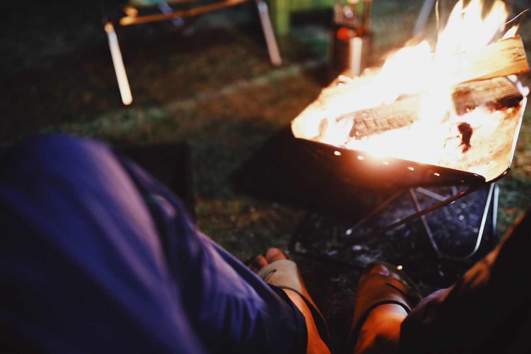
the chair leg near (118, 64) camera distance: 54.2 in
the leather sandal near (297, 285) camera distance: 31.6 in
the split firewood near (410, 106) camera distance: 32.8 in
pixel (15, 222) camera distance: 17.0 in
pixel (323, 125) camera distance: 31.6 in
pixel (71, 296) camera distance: 17.2 in
